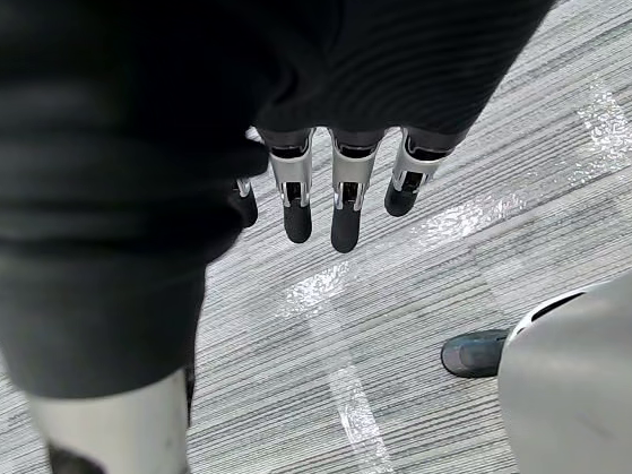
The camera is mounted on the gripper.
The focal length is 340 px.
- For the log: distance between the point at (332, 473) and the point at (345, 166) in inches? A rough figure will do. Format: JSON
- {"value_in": 22}
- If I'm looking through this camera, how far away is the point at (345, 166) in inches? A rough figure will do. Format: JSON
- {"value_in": 5}
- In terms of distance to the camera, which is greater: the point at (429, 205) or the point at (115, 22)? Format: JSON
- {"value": "point at (429, 205)"}
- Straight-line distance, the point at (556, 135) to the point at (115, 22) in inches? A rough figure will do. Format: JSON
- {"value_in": 25}
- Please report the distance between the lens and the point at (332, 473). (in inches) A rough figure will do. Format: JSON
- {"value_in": 21}
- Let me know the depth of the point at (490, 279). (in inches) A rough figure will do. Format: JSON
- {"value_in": 20}
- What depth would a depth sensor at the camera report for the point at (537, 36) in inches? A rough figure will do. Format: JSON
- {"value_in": 23}
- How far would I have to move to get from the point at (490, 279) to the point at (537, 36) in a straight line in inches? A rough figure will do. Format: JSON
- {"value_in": 16}
